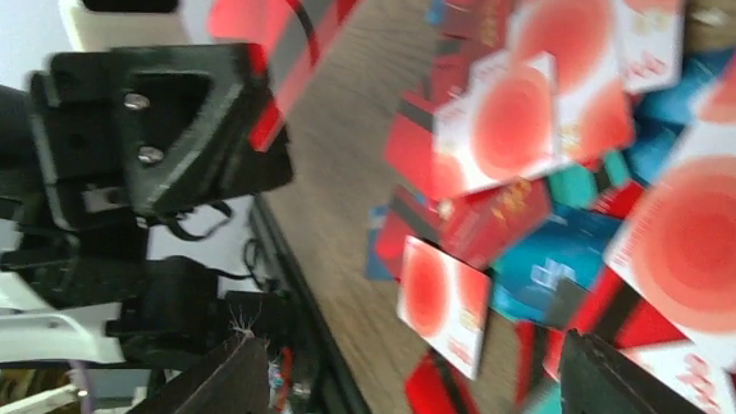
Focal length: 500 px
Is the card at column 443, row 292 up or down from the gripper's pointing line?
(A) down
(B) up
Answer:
(A)
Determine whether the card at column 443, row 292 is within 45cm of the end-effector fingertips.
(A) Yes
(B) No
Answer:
(A)
